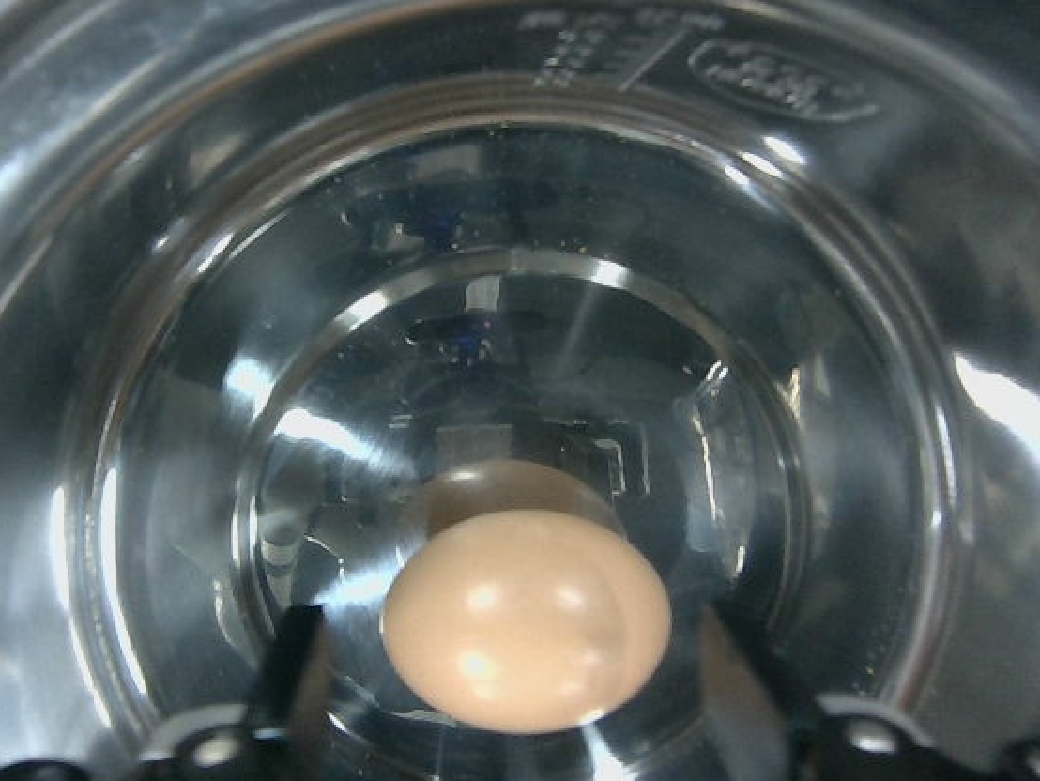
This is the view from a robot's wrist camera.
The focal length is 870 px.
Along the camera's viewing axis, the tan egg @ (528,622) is 0.152 meters out.
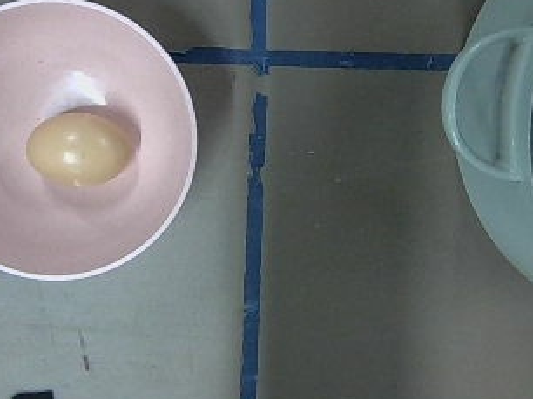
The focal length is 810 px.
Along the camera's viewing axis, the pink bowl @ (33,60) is 0.470 meters out.
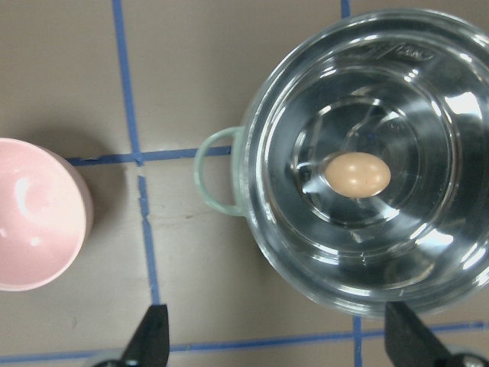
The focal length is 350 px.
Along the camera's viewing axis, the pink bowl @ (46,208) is 0.399 meters out.
